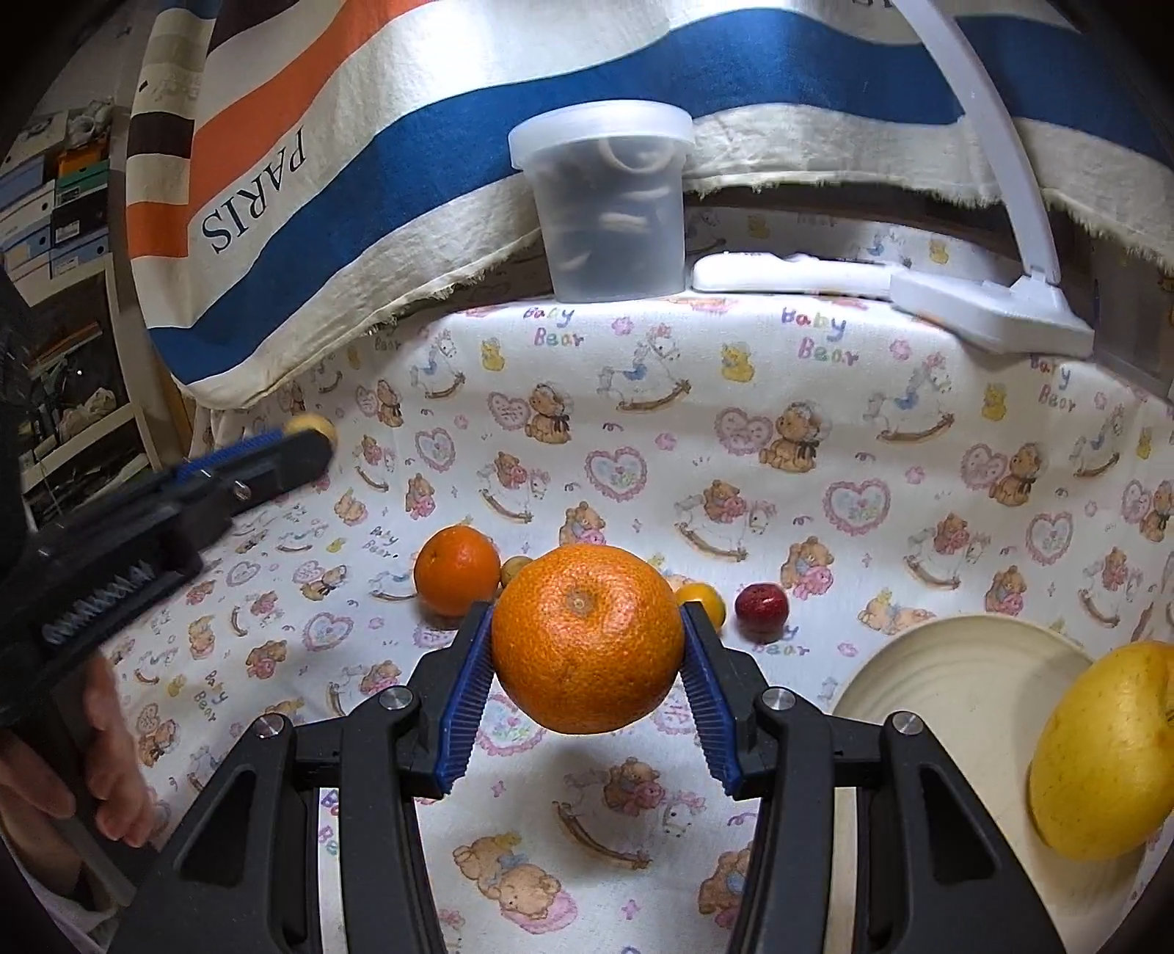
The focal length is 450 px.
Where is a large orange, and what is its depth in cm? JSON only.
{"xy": [585, 639], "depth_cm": 9.4}
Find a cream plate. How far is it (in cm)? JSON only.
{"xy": [954, 661], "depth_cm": 14.9}
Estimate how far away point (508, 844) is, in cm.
12.5
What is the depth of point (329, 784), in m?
0.061
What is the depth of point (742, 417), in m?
0.205
